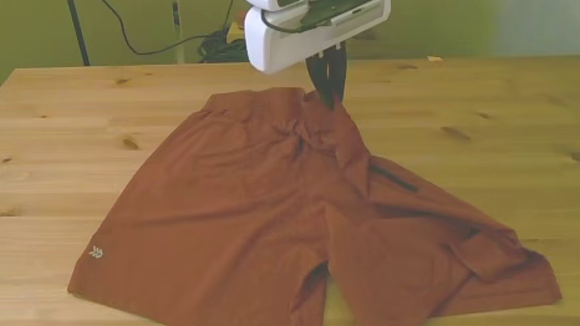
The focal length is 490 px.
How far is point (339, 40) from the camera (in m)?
0.62
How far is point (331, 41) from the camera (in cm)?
60.3
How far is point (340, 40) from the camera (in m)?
0.62
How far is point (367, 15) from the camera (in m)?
0.61
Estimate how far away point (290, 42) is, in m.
0.57
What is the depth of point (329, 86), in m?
0.64
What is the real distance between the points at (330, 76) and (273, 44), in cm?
11.3
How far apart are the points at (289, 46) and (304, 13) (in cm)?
4.3
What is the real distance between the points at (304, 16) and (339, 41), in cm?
7.3
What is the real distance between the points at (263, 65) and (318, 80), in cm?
10.8
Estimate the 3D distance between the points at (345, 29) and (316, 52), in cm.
4.6
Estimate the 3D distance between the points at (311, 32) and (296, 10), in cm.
4.6
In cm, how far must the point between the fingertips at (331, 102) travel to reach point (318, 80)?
4.6
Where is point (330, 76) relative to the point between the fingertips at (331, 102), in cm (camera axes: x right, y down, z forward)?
-0.9, -3.4, -3.5
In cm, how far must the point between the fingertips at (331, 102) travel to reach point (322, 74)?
6.0
